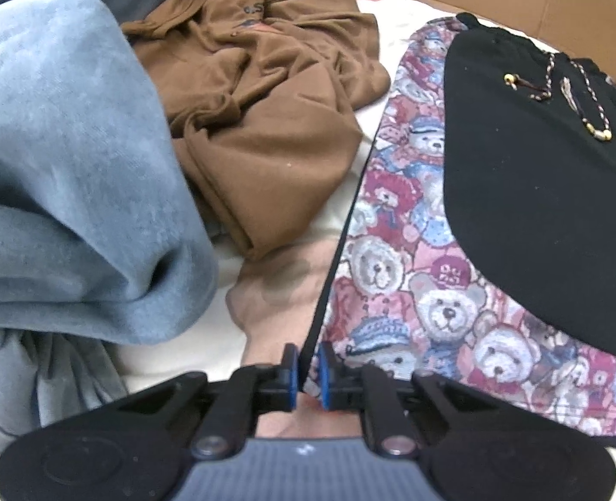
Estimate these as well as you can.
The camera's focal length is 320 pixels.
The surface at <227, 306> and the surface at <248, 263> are 3.0 cm apart.
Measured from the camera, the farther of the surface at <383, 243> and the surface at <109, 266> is the surface at <383, 243>.
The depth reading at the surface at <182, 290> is 11.5 cm.
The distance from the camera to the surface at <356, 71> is 25.2 cm.
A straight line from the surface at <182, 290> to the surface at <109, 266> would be 3.6 cm long.
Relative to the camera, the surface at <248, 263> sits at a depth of 19.6 cm.
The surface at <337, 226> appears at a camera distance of 20.3 cm.
